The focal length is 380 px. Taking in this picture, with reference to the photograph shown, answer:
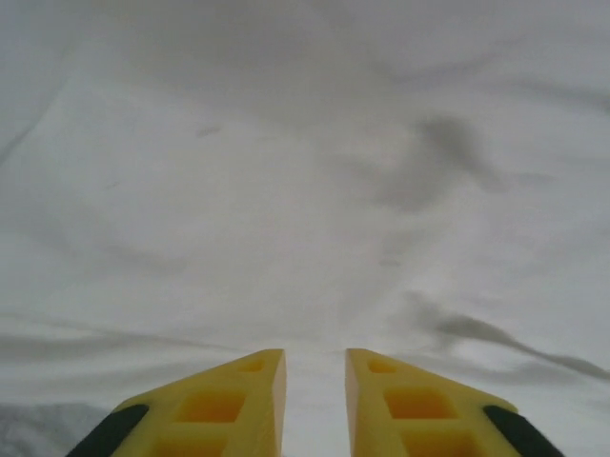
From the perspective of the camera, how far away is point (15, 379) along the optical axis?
0.189 meters

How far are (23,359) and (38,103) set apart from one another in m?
0.127

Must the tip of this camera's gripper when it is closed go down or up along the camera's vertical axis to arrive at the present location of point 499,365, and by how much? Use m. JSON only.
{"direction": "down", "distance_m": 0.040}

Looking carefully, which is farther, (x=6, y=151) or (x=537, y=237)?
(x=537, y=237)

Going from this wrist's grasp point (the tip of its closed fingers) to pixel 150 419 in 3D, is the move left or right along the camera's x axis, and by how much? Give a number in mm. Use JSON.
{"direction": "left", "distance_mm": 27}

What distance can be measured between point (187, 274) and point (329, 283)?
0.067m

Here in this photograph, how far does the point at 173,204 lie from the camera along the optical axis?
163 mm

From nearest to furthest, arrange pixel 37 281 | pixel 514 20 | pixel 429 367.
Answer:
pixel 514 20, pixel 37 281, pixel 429 367

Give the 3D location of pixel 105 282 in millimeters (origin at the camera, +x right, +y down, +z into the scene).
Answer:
(-96, 25, 174)

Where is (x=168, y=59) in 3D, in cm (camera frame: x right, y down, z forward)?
(-5.5, -6.6, 14.4)

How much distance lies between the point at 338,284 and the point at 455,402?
11.8 cm

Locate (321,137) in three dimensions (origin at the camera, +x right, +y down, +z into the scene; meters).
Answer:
(0.005, -0.039, 0.158)

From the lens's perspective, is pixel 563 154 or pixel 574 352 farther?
pixel 574 352

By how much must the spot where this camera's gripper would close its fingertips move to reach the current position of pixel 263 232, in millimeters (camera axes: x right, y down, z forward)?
(-22, -33, 77)

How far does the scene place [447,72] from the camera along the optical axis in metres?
0.152

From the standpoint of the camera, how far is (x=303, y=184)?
0.164 m

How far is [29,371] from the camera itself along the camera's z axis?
0.188 m

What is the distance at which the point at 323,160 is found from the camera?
0.161 metres

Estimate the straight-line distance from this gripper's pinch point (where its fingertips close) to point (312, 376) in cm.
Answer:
11.5

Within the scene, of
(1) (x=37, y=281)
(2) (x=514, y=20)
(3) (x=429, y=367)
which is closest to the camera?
(2) (x=514, y=20)

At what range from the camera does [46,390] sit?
19.2cm

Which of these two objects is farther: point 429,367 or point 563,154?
point 429,367

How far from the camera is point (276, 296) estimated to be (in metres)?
0.182

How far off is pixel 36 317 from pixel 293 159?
0.145 metres

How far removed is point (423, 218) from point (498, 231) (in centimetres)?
3.8

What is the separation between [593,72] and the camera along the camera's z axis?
0.509 ft

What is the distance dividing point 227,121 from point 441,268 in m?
0.121
